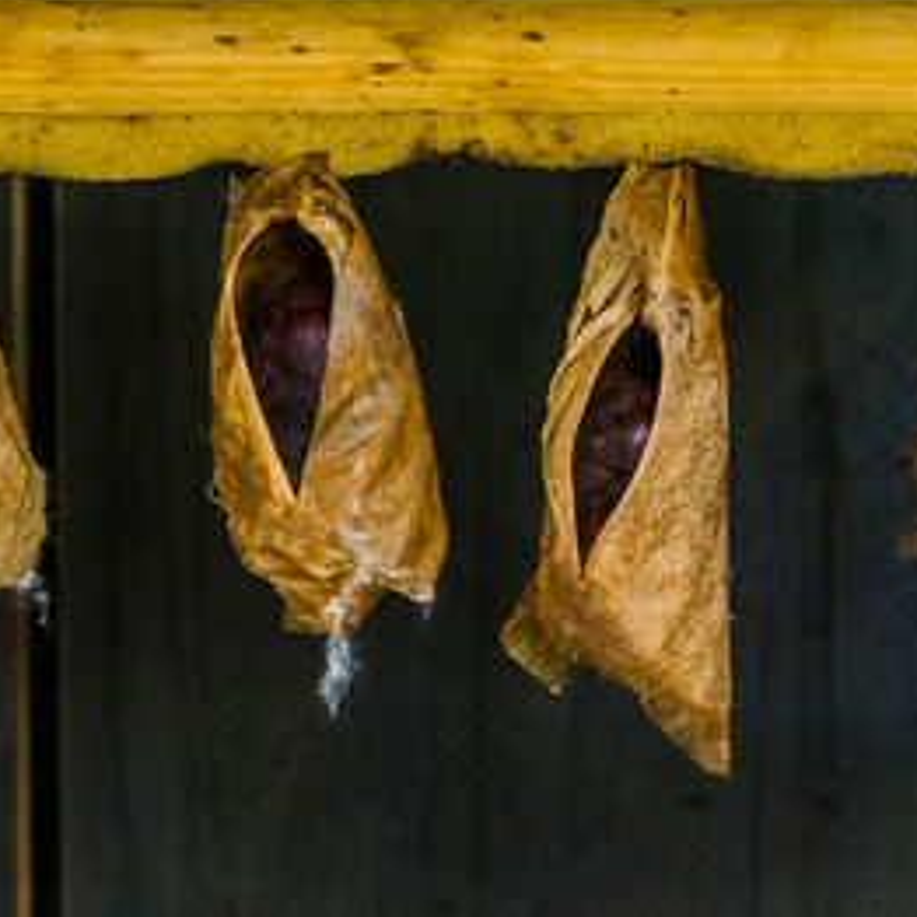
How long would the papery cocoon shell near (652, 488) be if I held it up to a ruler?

6.7 centimeters

